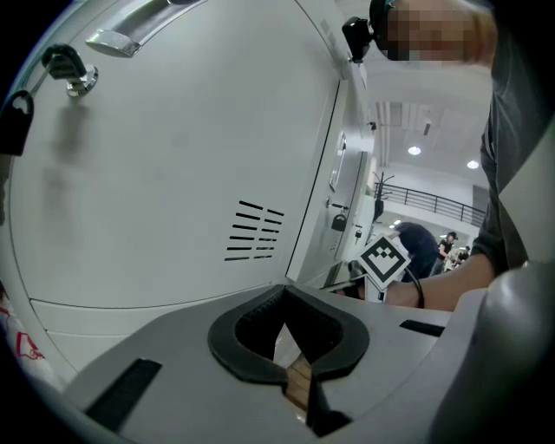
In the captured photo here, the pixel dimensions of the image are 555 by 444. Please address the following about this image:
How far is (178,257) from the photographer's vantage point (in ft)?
0.27

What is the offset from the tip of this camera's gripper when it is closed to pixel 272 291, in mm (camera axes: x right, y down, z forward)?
(-14, 1, -15)

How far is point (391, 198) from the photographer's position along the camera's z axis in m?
4.66

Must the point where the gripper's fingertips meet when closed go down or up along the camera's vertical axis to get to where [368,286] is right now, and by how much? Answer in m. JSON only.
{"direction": "down", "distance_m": 0.037}

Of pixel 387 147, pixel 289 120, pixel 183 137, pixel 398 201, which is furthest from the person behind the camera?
pixel 398 201

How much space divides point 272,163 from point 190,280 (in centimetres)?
13.2

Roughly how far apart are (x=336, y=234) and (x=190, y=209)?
344mm

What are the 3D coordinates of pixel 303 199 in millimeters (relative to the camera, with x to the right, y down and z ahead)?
(33, -32, 188)

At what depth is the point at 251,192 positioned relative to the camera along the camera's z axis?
117 mm

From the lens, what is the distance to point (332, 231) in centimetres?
29.8

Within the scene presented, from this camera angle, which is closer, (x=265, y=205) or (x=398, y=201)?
(x=265, y=205)

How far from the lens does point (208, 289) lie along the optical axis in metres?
0.11

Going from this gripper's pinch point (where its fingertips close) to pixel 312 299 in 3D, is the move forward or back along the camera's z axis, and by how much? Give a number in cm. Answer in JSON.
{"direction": "back", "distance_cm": 2.8}

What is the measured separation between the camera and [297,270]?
20.1cm

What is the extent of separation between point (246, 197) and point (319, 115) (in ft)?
0.56

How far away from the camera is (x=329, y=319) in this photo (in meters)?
0.06

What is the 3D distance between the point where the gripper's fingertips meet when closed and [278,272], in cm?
8.3

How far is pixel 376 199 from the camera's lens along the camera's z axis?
1.51 meters

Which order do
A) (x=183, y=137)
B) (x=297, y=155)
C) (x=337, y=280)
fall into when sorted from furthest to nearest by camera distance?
(x=337, y=280) → (x=297, y=155) → (x=183, y=137)

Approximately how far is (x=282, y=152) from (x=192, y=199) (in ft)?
0.33

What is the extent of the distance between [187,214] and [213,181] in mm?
30

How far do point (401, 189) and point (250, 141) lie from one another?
6910 millimetres

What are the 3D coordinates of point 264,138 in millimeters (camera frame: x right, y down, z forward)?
(-16, -78, 110)

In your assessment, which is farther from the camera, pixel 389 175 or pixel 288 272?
pixel 389 175

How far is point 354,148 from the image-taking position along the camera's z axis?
310 mm

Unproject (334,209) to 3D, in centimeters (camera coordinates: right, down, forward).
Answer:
(10.9, -2.5, 25.7)
